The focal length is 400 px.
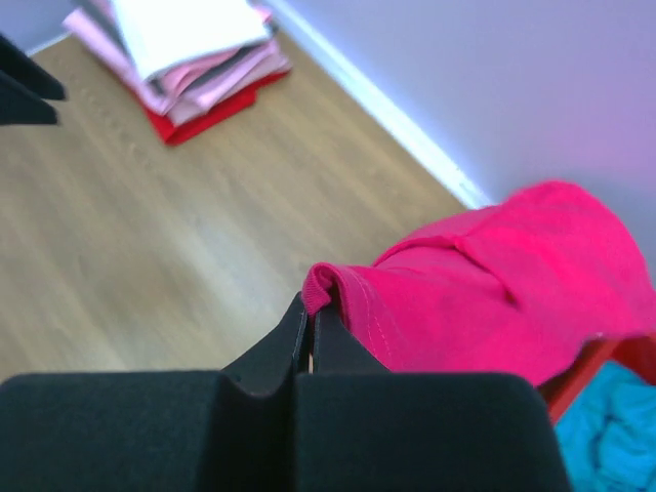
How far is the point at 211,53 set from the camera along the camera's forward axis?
52.9 centimetres

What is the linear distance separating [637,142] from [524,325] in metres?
0.198

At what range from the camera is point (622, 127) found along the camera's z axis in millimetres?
364

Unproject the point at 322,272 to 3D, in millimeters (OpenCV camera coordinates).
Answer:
(-3, 8, 131)

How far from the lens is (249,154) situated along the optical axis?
0.589 meters

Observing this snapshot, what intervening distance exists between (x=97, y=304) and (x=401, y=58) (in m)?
0.513

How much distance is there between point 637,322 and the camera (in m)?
0.382

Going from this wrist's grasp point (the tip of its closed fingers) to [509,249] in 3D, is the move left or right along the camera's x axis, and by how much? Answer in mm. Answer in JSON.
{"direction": "right", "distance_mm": 168}

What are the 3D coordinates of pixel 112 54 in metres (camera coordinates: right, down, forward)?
(-0.312, -0.276, 0.568)

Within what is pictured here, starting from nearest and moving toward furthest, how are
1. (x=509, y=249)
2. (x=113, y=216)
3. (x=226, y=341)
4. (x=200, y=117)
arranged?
(x=509, y=249)
(x=226, y=341)
(x=113, y=216)
(x=200, y=117)

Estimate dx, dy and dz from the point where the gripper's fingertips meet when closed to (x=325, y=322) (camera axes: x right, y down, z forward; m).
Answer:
(0.005, 0.001, -0.037)

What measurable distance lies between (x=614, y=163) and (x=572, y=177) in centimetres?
5.1

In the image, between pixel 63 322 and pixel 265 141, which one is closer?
pixel 63 322

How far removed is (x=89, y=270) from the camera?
521 millimetres

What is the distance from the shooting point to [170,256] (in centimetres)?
53.1

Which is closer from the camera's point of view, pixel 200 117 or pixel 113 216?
pixel 113 216

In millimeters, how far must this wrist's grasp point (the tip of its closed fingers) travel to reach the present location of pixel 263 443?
97

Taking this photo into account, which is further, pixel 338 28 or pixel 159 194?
pixel 338 28

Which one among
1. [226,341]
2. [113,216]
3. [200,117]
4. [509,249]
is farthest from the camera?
[200,117]

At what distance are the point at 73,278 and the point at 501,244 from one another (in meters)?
0.515

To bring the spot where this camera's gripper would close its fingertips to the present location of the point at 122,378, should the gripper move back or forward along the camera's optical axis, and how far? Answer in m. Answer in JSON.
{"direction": "back", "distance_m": 0.115}

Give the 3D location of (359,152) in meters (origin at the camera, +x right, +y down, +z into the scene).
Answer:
(0.042, -0.142, 0.598)

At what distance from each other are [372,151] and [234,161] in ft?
0.669

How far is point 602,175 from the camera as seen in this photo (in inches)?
16.17

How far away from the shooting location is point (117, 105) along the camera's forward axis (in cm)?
61.0

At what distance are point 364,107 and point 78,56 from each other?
46.7 cm

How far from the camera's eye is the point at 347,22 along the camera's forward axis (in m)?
0.588
